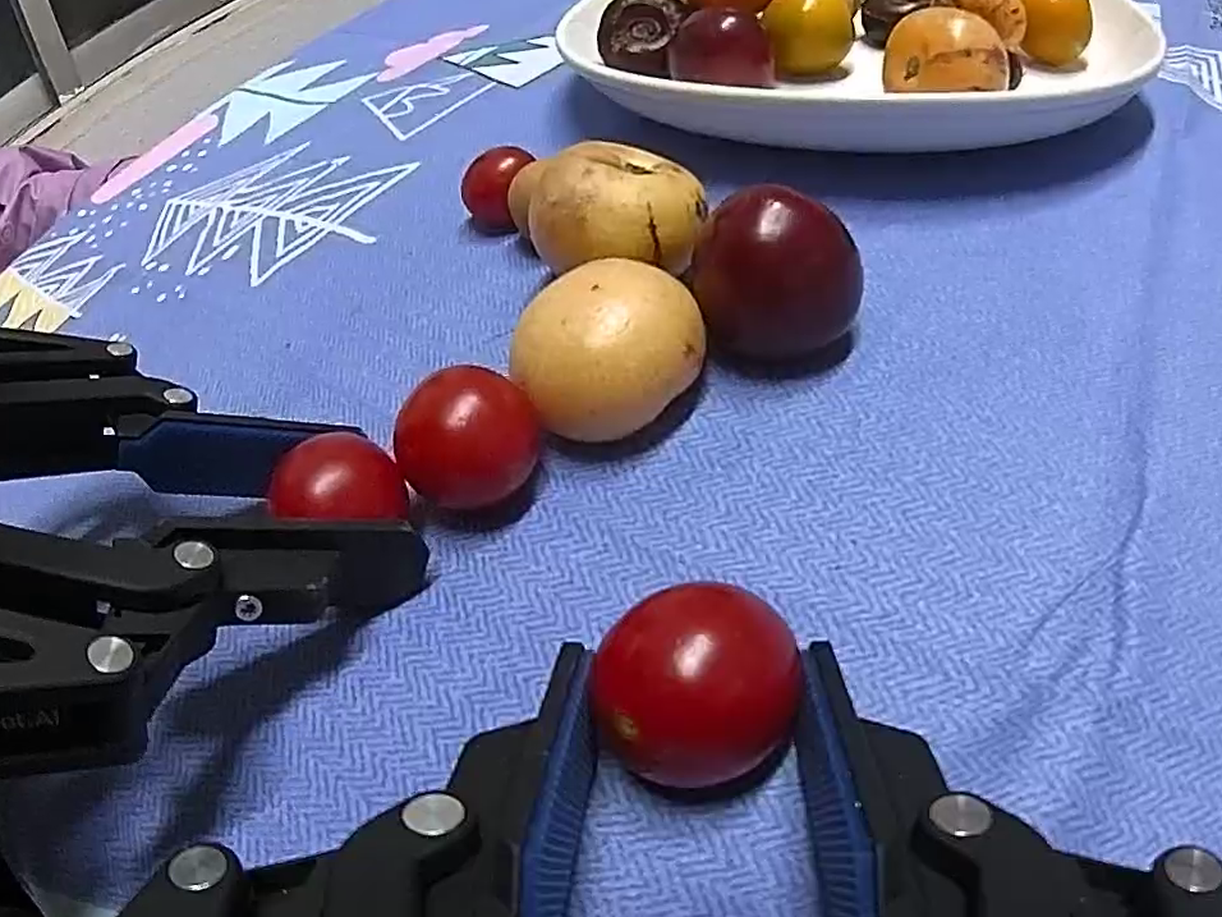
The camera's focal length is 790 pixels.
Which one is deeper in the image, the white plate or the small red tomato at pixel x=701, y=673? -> white plate
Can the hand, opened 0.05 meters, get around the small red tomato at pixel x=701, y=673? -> Yes
